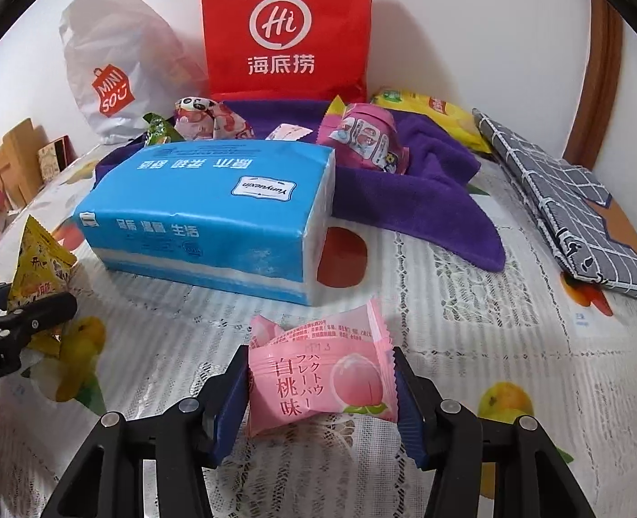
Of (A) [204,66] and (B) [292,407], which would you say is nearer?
(B) [292,407]

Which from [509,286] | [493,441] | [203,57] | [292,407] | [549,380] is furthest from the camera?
[203,57]

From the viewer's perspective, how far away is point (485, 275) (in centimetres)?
16.5

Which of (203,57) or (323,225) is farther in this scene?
(203,57)

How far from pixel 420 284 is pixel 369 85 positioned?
39.9cm

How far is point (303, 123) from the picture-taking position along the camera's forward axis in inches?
13.23

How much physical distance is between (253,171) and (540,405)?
197 millimetres

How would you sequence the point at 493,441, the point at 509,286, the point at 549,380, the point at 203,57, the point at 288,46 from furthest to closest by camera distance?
the point at 203,57, the point at 288,46, the point at 509,286, the point at 549,380, the point at 493,441

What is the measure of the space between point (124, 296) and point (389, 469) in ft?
0.58

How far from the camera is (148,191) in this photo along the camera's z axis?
124mm

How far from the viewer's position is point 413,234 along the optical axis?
7.39 inches

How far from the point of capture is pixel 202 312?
14.1 cm

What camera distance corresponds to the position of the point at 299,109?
1.092 ft

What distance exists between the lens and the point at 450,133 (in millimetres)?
322

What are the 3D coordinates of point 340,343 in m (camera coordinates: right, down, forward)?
(0.008, 0.031, 0.098)

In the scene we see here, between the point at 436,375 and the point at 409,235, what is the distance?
10.3cm

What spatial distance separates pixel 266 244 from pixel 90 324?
132 mm

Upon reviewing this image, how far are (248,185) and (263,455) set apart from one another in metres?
0.12

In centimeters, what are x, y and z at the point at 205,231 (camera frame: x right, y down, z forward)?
(-4.9, -1.2, 11.4)

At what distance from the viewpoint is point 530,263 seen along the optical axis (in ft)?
0.57

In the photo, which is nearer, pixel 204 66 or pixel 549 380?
pixel 549 380

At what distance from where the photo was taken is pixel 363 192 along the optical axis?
0.599ft

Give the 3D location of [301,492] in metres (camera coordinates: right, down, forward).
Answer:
(-0.007, 0.089, 0.079)
